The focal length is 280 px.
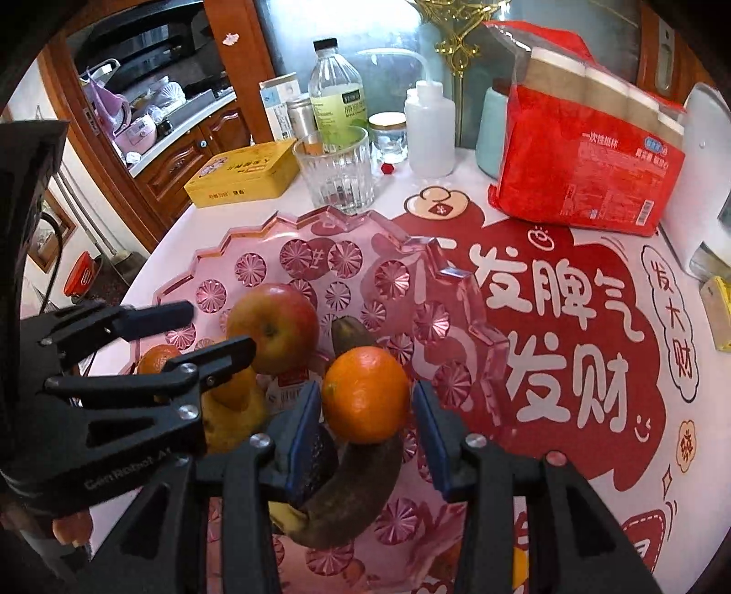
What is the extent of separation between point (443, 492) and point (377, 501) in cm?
6.7

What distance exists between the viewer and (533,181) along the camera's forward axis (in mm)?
224

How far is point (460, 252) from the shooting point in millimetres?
257

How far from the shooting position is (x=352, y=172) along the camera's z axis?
10.77 inches

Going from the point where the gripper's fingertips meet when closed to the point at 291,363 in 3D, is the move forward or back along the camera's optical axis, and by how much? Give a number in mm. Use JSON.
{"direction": "forward", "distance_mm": 54}

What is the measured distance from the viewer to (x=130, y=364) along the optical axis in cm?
16.5

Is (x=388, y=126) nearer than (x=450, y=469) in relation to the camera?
No

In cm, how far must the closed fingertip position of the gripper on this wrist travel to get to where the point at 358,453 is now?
3.4

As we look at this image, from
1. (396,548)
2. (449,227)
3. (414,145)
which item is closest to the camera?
(396,548)

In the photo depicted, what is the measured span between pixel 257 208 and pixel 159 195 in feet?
3.212

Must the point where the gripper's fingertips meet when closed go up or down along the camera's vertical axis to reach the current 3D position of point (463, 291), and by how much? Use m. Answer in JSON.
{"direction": "up", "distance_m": 0.050}

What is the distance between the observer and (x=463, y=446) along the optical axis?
0.238ft

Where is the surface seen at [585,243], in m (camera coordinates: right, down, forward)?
(0.255, -0.083, 0.245)

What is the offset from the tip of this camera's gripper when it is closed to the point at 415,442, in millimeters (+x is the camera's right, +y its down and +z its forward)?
(28, 39, 24)

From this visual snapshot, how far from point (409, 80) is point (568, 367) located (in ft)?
1.420

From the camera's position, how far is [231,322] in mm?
173

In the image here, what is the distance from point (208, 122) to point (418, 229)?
1405 millimetres

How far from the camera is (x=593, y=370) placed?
0.581 feet

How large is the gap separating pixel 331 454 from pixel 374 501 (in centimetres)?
3.9

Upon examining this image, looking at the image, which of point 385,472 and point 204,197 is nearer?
point 385,472

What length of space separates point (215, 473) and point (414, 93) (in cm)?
39.4

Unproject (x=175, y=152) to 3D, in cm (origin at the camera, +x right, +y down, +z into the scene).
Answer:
(-85.6, -72.5, 87.7)

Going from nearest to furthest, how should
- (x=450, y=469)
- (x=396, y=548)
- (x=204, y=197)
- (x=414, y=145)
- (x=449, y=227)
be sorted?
(x=450, y=469) → (x=396, y=548) → (x=449, y=227) → (x=414, y=145) → (x=204, y=197)

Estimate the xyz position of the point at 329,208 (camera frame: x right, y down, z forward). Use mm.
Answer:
(-29, -83, 206)

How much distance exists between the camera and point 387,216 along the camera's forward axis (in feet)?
0.975

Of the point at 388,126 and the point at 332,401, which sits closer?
the point at 332,401

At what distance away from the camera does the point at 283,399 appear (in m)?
0.201
